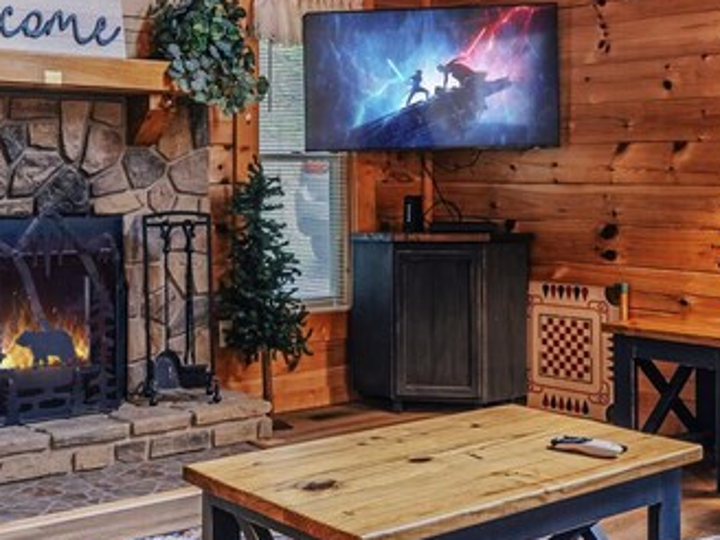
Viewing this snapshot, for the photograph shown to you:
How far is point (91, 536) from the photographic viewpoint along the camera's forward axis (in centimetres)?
363

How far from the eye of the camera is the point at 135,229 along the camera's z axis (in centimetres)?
492

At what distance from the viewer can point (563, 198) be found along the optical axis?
557 centimetres

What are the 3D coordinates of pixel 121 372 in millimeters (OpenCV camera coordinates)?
(-1058, 455, 4858)

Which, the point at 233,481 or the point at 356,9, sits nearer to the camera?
the point at 233,481

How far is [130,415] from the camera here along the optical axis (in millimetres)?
4576

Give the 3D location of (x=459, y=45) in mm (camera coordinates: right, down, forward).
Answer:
(489, -1109, 5492)

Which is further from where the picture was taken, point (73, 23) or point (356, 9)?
point (356, 9)

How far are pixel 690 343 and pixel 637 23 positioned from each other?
64.2 inches

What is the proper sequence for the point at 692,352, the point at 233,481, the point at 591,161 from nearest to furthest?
the point at 233,481 < the point at 692,352 < the point at 591,161

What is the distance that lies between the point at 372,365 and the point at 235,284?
3.12ft

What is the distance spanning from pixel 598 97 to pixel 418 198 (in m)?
1.03

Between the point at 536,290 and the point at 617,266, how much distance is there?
19.0 inches

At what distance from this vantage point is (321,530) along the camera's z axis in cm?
227

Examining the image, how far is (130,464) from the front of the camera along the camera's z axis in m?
4.45

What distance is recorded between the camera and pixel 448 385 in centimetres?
560

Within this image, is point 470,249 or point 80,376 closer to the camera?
point 80,376

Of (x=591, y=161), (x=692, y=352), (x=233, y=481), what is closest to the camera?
(x=233, y=481)

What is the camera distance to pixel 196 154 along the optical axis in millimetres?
5131

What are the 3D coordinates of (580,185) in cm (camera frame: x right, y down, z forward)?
(107, -41, 549)

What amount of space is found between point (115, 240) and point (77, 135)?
49 cm

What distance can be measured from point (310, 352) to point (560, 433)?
8.83 ft

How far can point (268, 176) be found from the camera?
556 cm
